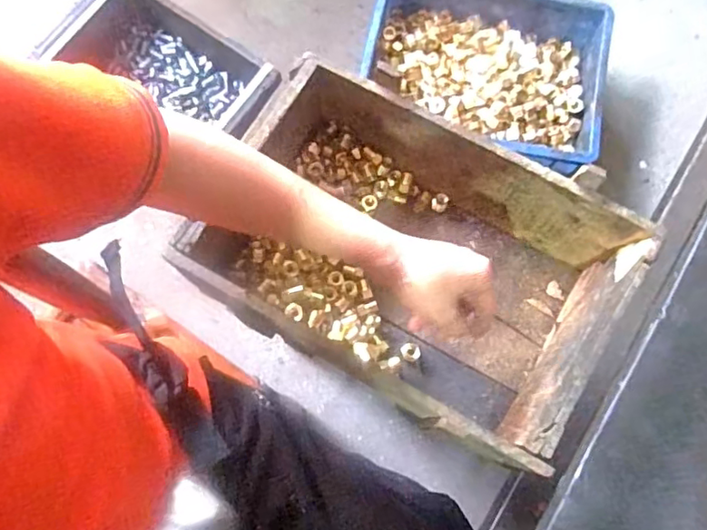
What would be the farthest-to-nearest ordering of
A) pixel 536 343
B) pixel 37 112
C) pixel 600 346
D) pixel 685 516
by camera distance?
pixel 536 343 → pixel 600 346 → pixel 685 516 → pixel 37 112

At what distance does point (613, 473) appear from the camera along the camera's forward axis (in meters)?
0.386

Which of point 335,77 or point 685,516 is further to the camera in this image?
point 335,77

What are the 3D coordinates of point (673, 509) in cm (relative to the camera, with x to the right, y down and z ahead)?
(20.8, 15.9, 38.0)

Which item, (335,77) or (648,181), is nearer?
(335,77)

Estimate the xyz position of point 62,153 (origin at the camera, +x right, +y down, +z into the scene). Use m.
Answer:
(-0.131, -0.050, 0.259)

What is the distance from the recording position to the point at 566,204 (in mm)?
524

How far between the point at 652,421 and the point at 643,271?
135mm

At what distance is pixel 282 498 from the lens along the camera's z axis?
483mm

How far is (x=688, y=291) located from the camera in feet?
1.389

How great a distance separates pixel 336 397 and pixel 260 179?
0.656 meters

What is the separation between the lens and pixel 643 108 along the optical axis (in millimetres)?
1102

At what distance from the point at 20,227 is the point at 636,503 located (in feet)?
1.290

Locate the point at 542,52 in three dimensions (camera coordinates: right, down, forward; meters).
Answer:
(0.348, -0.393, 1.075)

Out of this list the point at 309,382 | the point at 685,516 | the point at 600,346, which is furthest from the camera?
the point at 309,382

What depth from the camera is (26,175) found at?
0.796 ft

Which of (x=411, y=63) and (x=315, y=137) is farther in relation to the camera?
(x=411, y=63)

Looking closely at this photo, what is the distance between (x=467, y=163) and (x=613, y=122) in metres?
0.715

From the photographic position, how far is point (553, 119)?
1.015 m

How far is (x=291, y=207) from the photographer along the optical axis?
0.407m

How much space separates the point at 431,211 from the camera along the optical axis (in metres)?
0.645

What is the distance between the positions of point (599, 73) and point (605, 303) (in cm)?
66.8

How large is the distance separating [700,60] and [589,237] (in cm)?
83.8
